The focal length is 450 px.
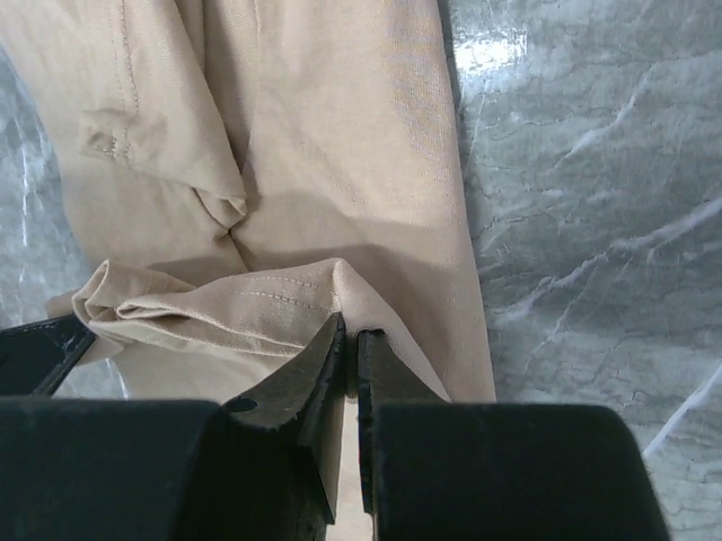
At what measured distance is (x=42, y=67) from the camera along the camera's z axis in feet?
0.69

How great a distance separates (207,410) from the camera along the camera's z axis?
34mm

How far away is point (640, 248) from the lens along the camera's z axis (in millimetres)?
130

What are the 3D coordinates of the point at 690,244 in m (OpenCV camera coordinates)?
(0.090, -0.007, 0.123)

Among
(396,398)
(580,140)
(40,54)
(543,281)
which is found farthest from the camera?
(40,54)

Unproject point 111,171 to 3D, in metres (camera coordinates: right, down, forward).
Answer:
(-0.125, -0.046, 0.212)

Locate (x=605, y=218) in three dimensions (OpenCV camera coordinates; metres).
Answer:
(0.070, -0.015, 0.131)

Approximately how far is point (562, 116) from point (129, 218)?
199 mm

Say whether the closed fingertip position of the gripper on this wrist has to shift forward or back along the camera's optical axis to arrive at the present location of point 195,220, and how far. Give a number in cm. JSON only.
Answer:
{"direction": "forward", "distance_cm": 4.6}

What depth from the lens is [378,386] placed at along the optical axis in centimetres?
8.5

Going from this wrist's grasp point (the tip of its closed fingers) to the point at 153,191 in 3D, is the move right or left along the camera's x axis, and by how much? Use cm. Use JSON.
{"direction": "left", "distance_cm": 9.3}

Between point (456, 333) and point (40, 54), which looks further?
point (40, 54)

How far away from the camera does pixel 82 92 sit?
0.661 ft

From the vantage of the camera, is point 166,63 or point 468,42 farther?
point 166,63

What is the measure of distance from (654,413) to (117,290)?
0.21 metres

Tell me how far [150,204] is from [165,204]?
0.45 inches

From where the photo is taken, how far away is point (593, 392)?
0.508 feet

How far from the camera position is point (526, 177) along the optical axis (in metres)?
0.14

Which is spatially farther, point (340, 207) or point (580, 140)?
point (340, 207)

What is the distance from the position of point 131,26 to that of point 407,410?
7.67 inches

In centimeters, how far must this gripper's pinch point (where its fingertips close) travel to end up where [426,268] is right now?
3.3

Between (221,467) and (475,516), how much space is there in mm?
19

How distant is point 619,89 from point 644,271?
0.05 meters

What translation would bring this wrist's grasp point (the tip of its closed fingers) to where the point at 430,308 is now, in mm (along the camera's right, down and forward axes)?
(28, -4, 15)

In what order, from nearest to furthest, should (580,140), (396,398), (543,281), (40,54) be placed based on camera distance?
1. (396,398)
2. (580,140)
3. (543,281)
4. (40,54)

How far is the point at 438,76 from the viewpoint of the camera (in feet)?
0.43

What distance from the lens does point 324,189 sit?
166mm
